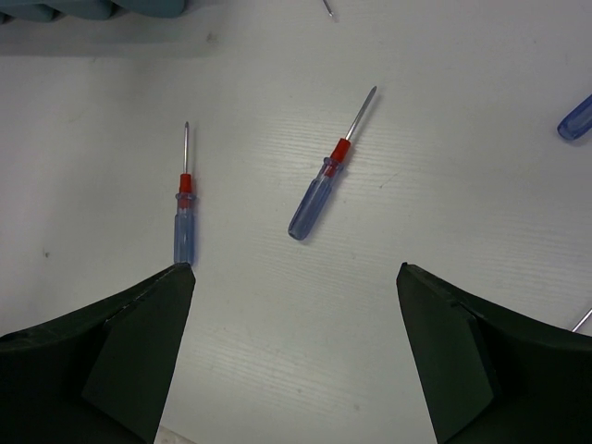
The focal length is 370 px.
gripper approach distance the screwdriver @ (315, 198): 15 centimeters
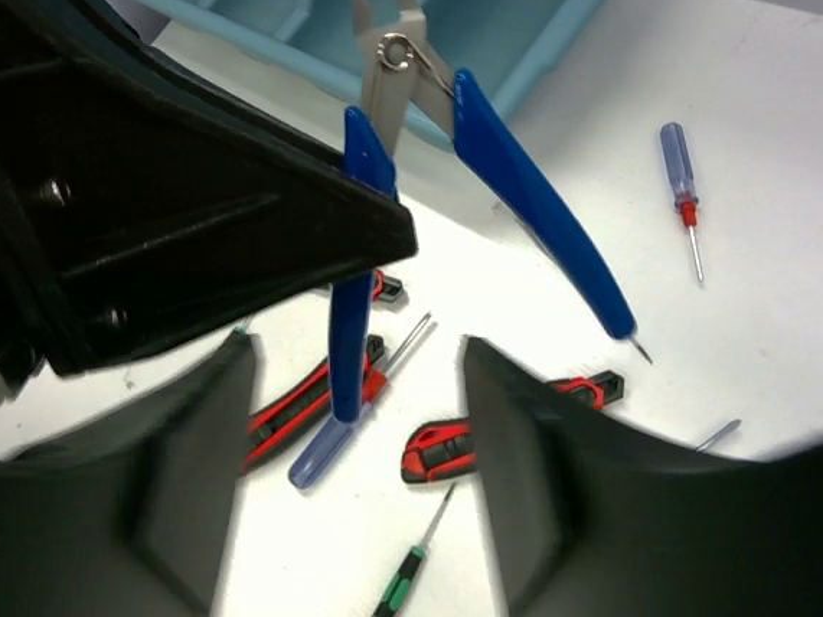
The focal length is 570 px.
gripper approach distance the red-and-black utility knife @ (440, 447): 8 centimeters
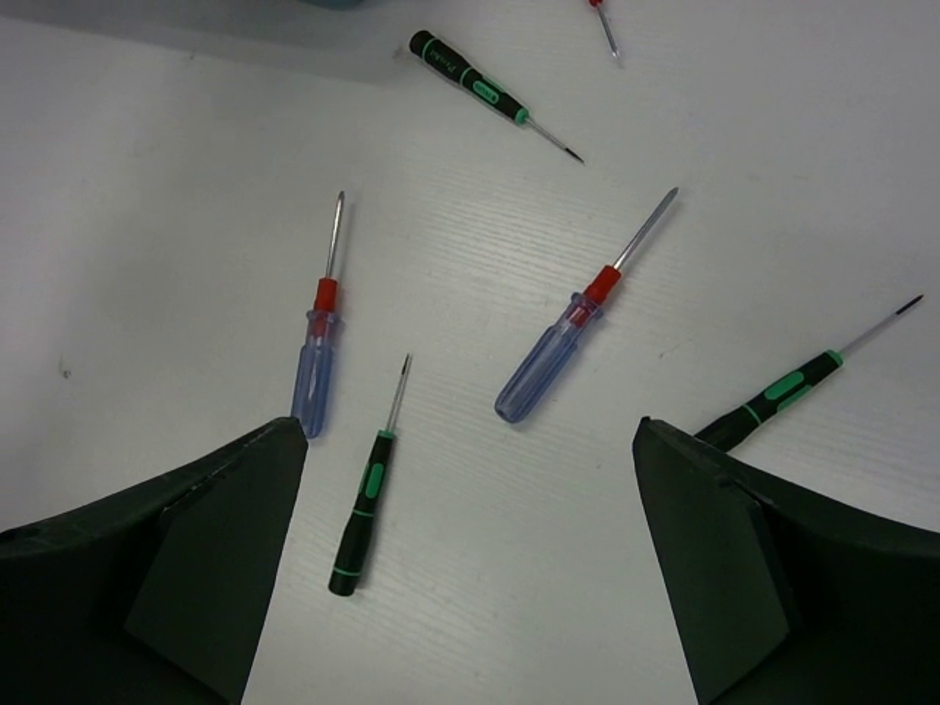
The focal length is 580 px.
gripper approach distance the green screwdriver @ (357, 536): 6 centimeters
